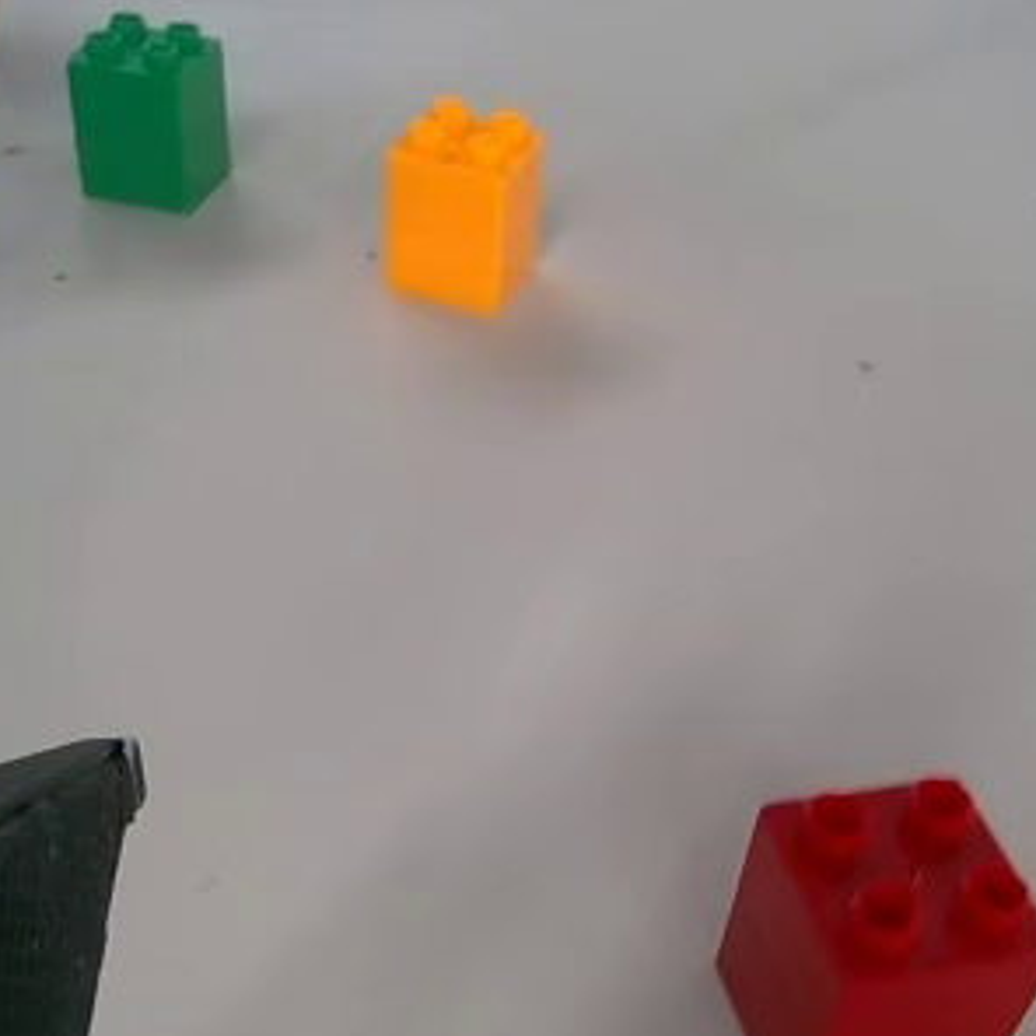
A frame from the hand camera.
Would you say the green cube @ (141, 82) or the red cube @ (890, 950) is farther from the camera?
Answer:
The green cube
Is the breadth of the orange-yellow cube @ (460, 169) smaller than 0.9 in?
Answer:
No
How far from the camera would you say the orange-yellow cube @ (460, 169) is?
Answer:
About 13 in
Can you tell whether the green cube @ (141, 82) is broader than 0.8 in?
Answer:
Yes
